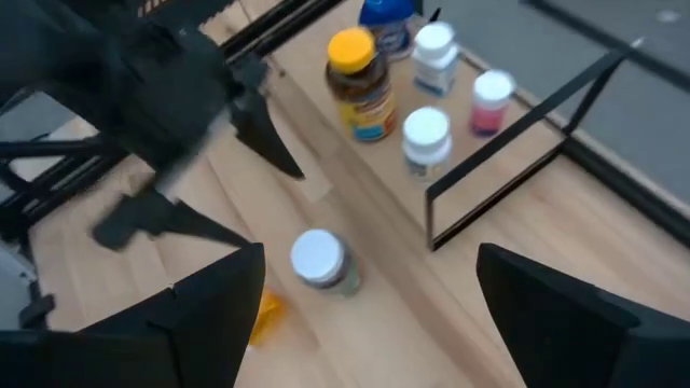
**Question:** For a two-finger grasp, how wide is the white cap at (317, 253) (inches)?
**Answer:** 2.1 inches

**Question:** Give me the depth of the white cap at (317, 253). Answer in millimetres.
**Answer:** 347 millimetres

